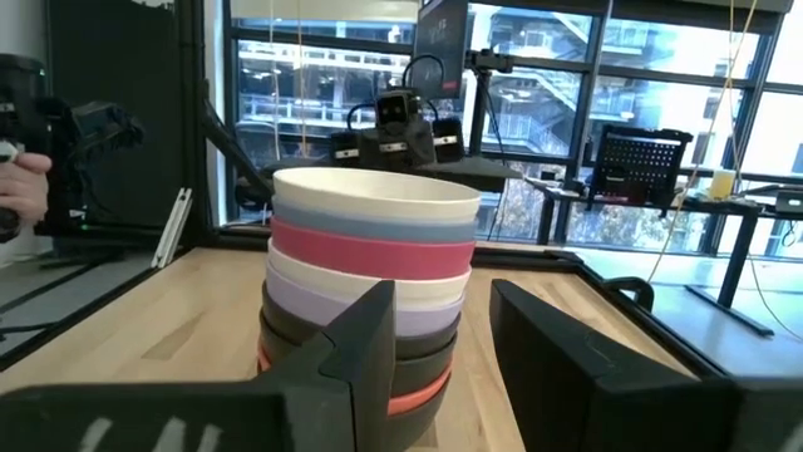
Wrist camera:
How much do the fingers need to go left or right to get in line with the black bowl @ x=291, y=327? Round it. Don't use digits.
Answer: left by eight centimetres
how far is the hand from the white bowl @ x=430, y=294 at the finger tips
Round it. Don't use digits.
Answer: thirteen centimetres
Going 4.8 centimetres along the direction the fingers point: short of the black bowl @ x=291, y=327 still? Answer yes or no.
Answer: yes
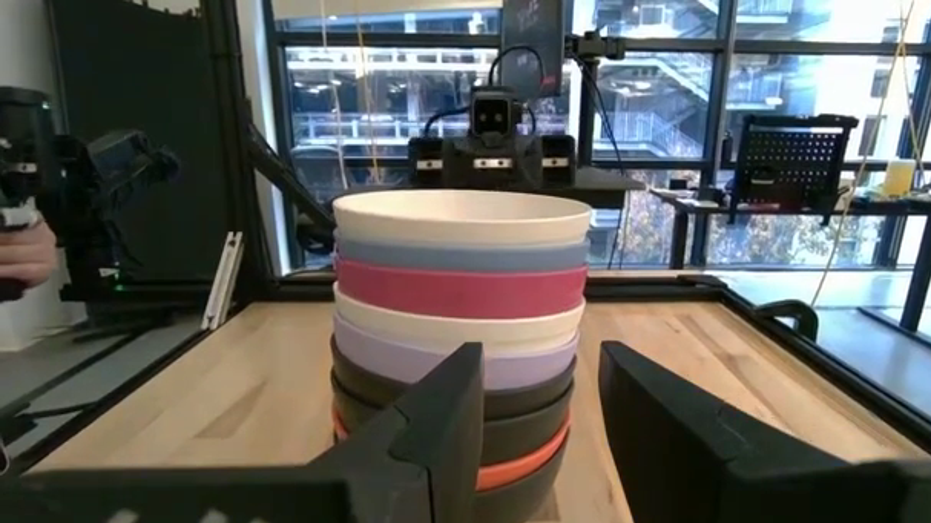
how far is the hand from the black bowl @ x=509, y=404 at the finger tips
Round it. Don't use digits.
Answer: fourteen centimetres
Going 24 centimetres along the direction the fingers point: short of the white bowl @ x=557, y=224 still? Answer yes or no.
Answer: no
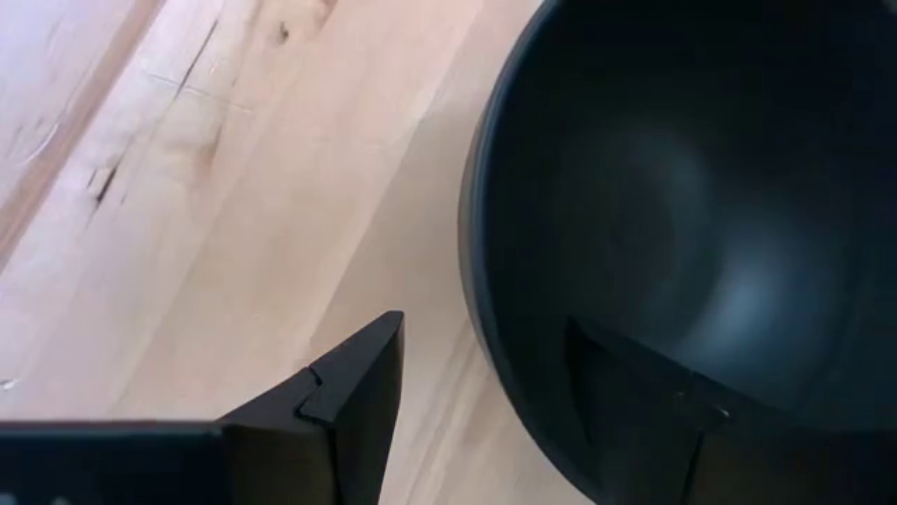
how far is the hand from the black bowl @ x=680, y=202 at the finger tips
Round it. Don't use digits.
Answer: nine centimetres
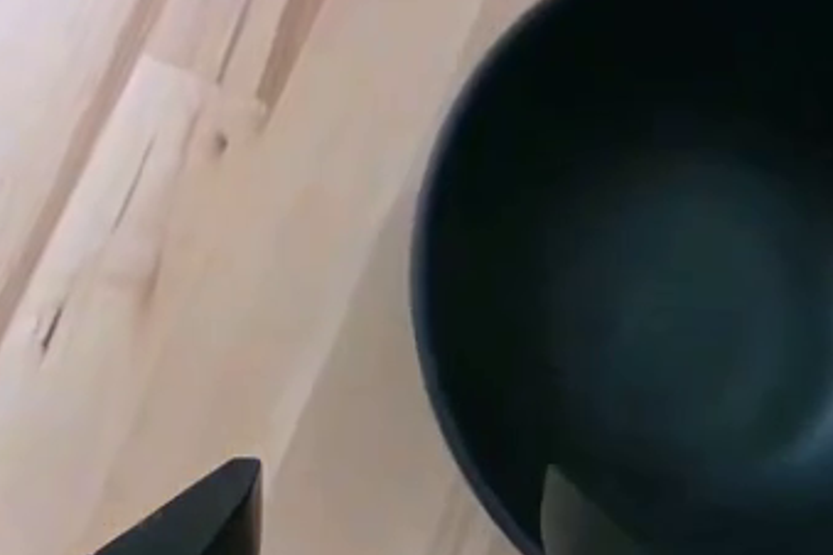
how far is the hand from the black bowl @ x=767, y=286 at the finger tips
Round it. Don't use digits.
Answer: fifteen centimetres
